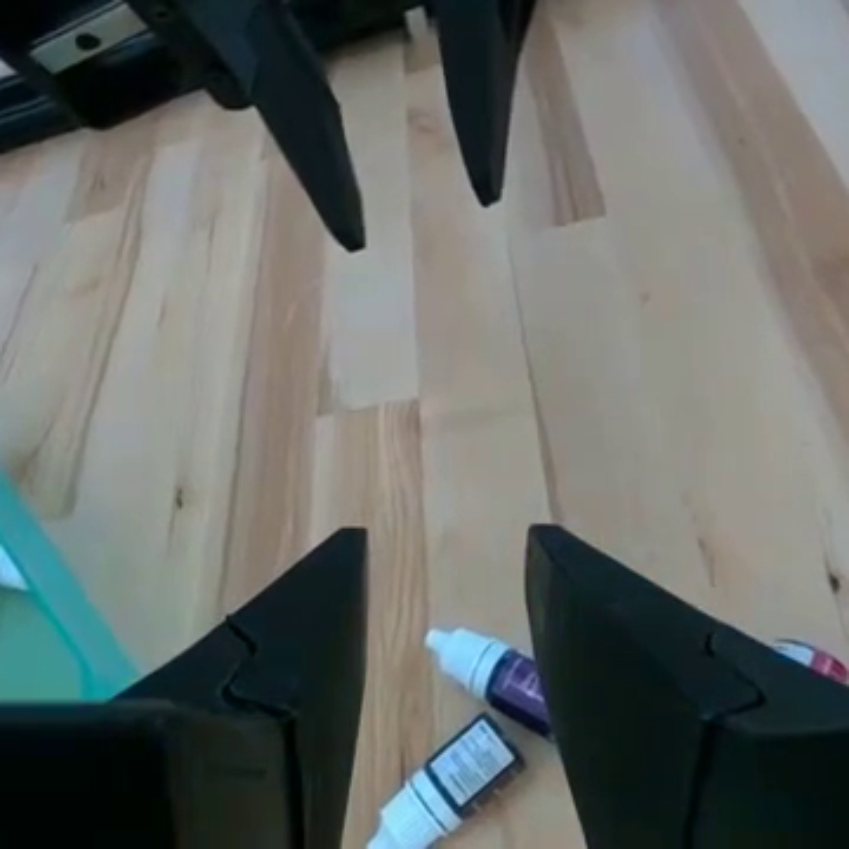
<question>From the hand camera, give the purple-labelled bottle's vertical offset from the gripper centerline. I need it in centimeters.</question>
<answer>Nudge it 8.3 centimetres down.</answer>
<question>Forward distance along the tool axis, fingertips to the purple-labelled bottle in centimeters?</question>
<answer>The purple-labelled bottle: 8.8 centimetres.</answer>
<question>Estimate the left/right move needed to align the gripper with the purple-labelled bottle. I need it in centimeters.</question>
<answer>Approximately 1.9 centimetres to the right.</answer>
